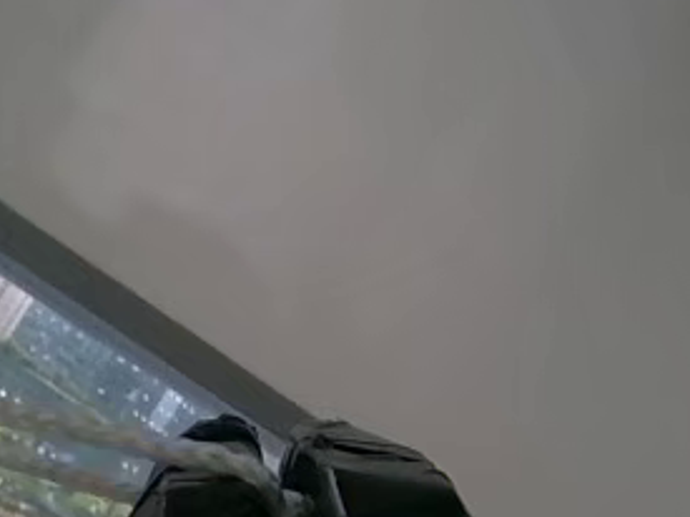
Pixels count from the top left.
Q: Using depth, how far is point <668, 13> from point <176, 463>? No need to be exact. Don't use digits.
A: ninety-one centimetres
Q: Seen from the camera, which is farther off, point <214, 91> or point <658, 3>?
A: point <658, 3>
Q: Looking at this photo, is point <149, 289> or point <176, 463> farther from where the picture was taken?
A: point <149, 289>
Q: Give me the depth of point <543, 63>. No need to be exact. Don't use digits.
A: eighty-eight centimetres
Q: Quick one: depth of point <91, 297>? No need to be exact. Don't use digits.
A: seventy-two centimetres
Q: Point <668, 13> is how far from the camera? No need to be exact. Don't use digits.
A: ninety-two centimetres
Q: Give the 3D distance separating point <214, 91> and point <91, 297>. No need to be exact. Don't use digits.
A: eighteen centimetres
